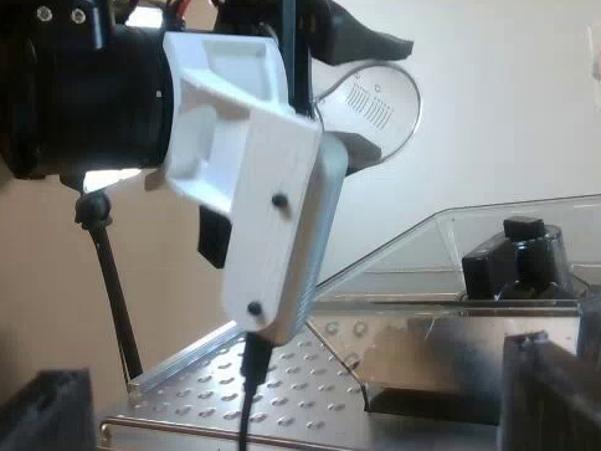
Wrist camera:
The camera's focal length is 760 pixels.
which nearer the spot at pixel (506,230) or the spot at pixel (9,293): spot at pixel (506,230)
which nearer the hopper at (524,223) or the spot at pixel (316,128): spot at pixel (316,128)
which nearer the spot at pixel (101,1) or the spot at pixel (191,313): spot at pixel (101,1)
